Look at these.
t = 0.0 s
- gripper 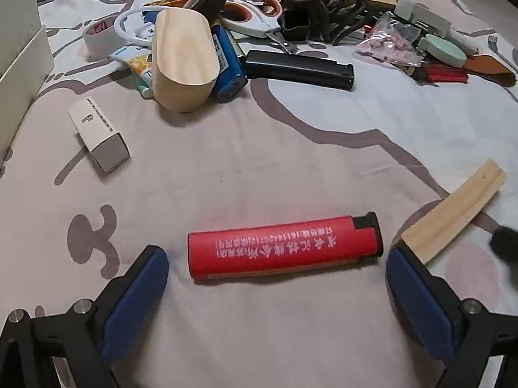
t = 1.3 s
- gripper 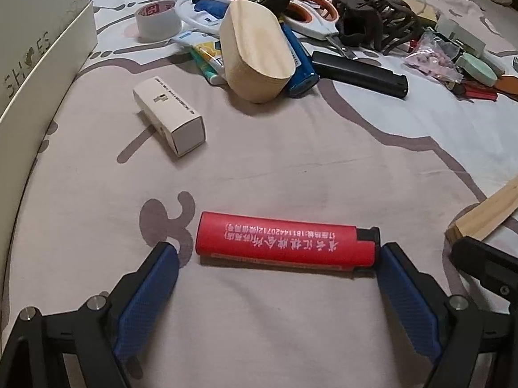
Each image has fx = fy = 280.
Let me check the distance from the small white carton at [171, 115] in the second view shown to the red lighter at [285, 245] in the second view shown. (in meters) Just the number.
0.085

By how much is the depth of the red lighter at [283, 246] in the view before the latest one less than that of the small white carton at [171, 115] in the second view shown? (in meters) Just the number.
0.030

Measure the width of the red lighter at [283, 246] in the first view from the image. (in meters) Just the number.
0.019

